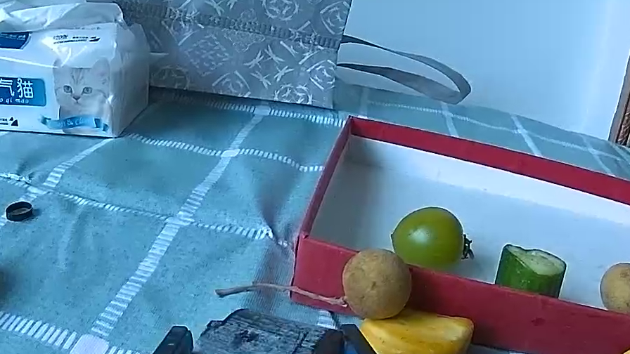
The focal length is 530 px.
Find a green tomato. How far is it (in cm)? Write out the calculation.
Pixel: (427, 237)
Edge pixels: (391, 238), (464, 238)
Size in the image = 464 − 391 = 73 px
Actual size ≈ 3.6 cm
Distance = focal length × actual size / size in the image = 530 × 3.6 / 73 = 26.1 cm
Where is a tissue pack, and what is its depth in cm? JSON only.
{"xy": [79, 79], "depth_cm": 34.7}
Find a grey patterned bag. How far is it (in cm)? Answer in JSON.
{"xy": [228, 27], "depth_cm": 46.0}
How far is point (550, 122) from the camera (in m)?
0.719
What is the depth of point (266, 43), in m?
0.465
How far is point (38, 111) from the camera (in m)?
0.361
